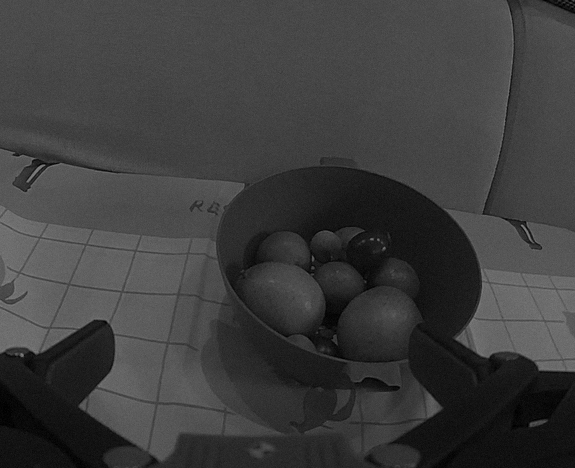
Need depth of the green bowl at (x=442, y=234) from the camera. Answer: 37.8 centimetres
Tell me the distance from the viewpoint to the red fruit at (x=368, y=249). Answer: 36.6 centimetres
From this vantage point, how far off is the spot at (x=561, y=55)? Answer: 48.7 centimetres
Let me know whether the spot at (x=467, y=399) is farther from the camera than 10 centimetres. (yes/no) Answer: No
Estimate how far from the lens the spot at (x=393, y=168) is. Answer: 52.6 centimetres
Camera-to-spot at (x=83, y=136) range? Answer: 50.2 centimetres
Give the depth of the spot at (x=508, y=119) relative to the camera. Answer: 51.2 centimetres
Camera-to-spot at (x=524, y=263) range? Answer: 46.2 centimetres
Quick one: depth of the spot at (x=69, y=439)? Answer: 6.0 centimetres
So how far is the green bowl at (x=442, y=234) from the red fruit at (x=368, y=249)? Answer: 6.9 centimetres
